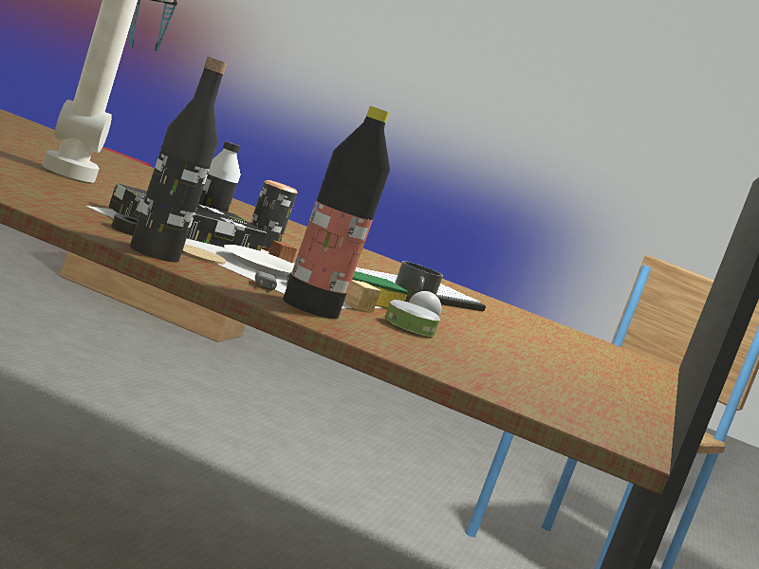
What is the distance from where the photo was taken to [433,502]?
3.22 meters

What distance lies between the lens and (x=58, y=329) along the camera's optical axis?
3622 mm

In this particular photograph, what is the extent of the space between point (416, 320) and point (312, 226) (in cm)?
24.3

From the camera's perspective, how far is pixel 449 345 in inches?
71.20

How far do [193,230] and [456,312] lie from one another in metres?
0.55

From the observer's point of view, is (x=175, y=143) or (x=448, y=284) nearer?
(x=175, y=143)

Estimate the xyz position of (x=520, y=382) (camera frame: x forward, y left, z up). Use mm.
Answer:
(1708, -210, -147)

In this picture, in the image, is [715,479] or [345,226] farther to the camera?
[715,479]

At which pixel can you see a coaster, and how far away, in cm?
(203, 254), 181.5 cm

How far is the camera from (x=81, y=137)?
215.0 cm

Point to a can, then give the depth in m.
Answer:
(273, 211), 2.120 m

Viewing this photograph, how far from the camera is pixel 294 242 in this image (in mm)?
2385

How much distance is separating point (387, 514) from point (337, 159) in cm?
155.5

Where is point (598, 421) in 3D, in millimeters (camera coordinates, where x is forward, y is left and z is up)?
(1622, -310, -194)

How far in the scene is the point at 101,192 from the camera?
212.3cm

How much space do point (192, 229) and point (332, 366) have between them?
254.6cm

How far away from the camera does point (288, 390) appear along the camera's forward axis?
12.703 ft

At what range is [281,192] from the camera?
211.6cm
